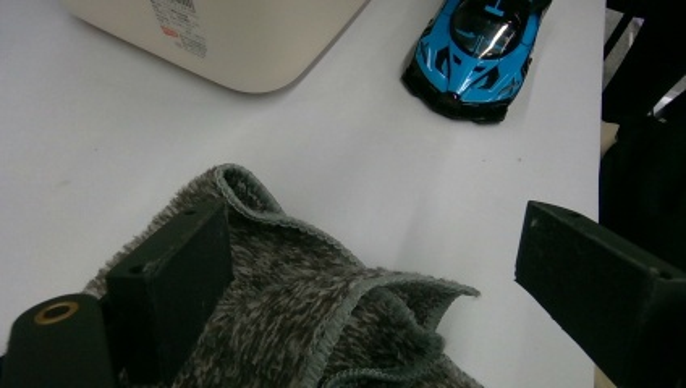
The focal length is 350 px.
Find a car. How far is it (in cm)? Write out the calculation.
Location: (470, 60)
Opposite edges: (423, 33), (527, 68)
Span in the image = √((527 − 423)² + (68 − 33)²) = 110 px
Actual span ≈ 6.5 cm
Depth = focal length × actual span ÷ span in the image = 350 × 6.5 ÷ 110 = 20.7 cm
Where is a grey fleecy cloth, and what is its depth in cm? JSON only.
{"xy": [322, 320], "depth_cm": 10.3}
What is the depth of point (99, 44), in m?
0.213
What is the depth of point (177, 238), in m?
0.070
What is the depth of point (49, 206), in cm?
16.2
